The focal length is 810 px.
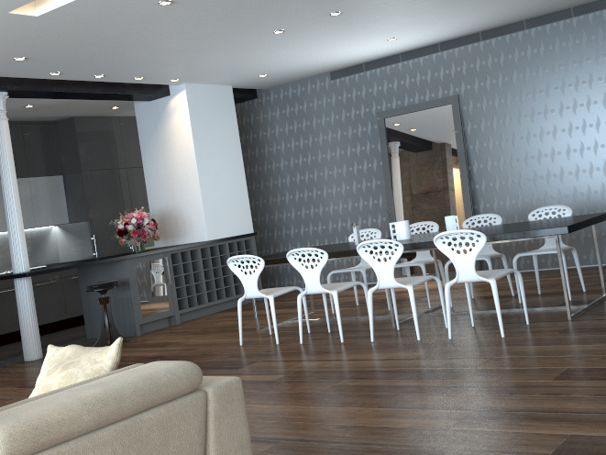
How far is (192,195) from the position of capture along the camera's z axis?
10.6 m

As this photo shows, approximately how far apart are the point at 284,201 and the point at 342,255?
183 inches

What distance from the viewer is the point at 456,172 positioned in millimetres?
10211

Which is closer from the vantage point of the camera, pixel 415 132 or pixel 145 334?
pixel 145 334

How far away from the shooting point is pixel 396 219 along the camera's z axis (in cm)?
1074

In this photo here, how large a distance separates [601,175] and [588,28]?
1682 millimetres

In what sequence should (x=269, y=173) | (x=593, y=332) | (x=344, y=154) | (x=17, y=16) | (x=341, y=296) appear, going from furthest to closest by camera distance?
(x=269, y=173) > (x=344, y=154) > (x=341, y=296) > (x=17, y=16) > (x=593, y=332)

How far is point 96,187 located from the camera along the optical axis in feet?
39.3

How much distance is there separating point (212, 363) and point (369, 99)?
17.2 feet

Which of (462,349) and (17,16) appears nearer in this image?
(462,349)

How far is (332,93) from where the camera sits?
11.3 metres

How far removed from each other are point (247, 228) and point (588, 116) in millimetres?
4620

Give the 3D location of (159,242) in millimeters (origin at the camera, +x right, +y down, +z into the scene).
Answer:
(-1928, 200, 10994)

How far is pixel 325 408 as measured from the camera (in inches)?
188

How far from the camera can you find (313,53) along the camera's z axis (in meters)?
9.73

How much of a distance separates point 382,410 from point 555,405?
0.93 meters

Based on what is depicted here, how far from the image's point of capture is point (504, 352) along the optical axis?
18.2 feet

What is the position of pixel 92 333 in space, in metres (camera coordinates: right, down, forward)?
(-2.55, 1.27, 9.91)

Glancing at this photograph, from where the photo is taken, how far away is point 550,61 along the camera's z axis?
9.45 meters

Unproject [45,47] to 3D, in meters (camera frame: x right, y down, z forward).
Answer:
(-2.39, -1.67, 7.44)

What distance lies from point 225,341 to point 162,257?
7.37 feet

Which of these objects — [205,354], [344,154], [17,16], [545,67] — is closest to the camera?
[17,16]
